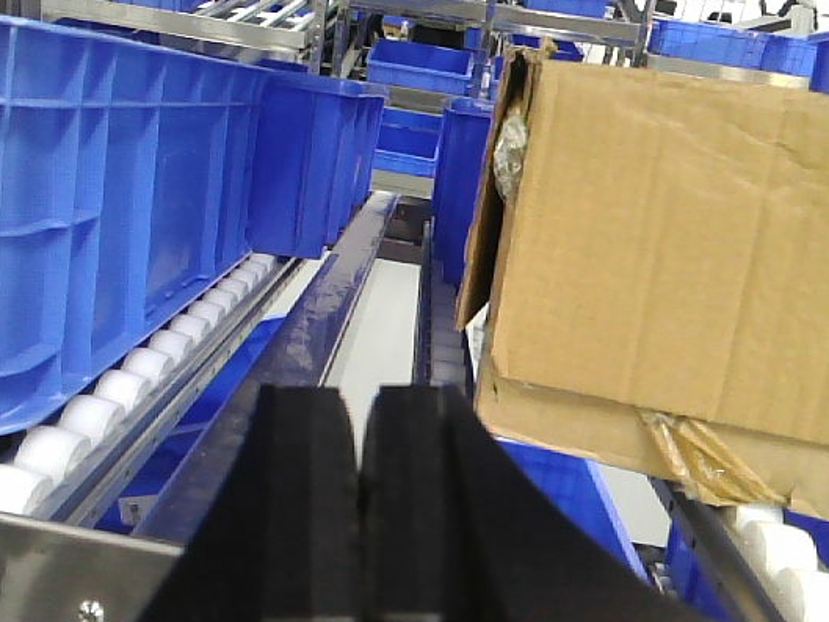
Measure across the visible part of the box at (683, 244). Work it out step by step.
True size ≈ 19.0 cm
Endpoints: (666, 477), (696, 79)
Apparent size = √((696 − 666)² + (477 − 79)²) = 399 px
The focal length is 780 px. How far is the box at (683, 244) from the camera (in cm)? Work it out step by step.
Depth = focal length × true size ÷ apparent size = 780 × 19.0 ÷ 399 = 37.1 cm
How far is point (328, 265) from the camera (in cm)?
61.6
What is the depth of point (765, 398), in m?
0.363
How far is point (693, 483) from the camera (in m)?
0.369
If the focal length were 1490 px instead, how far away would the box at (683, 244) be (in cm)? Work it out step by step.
Depth = focal length × true size ÷ apparent size = 1490 × 19.0 ÷ 399 = 71.0 cm
